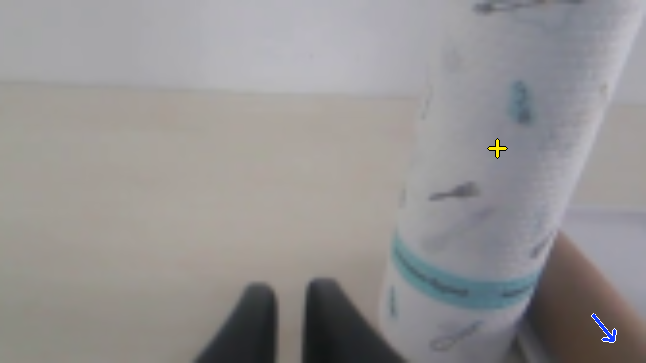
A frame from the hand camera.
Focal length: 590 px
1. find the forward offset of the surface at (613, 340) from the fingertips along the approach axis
16.2 centimetres
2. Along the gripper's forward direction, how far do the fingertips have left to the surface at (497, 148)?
15.0 centimetres
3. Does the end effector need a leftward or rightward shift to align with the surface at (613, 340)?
right
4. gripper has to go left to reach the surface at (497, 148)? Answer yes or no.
no
